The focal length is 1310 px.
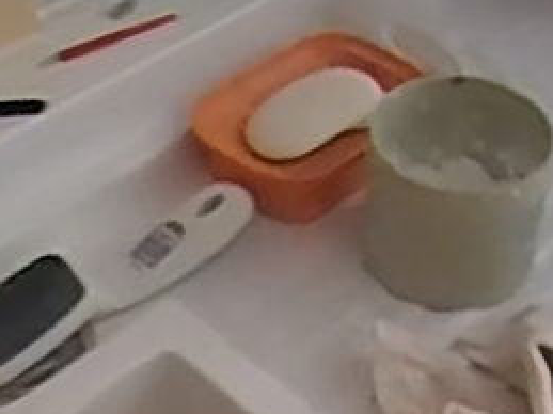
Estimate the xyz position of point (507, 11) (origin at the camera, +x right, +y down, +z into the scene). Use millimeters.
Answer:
(153, -130, 860)

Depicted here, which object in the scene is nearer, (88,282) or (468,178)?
(88,282)

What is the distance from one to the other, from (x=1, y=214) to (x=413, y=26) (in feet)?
0.945

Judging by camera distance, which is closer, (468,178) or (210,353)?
(210,353)

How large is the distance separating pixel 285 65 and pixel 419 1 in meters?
0.101

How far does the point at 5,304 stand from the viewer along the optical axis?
66.2cm

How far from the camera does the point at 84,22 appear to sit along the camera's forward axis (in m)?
0.754

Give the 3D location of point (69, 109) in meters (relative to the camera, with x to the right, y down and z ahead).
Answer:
(-0.108, -0.051, 0.697)

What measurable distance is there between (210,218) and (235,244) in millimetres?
21

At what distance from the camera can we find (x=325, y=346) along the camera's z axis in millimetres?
643

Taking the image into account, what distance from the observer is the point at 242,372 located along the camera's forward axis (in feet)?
2.053

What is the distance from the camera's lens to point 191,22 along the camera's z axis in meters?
0.756

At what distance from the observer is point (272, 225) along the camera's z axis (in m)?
0.705

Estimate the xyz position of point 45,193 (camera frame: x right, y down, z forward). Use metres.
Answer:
(-0.118, -0.007, 0.682)

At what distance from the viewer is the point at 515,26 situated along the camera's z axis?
0.846 meters

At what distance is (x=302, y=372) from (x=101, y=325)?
4.37 inches

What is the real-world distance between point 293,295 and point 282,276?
0.047ft

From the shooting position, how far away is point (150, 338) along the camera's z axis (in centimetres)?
64.2

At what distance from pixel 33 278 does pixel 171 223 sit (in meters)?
0.082

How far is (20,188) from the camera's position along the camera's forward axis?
67.9 cm
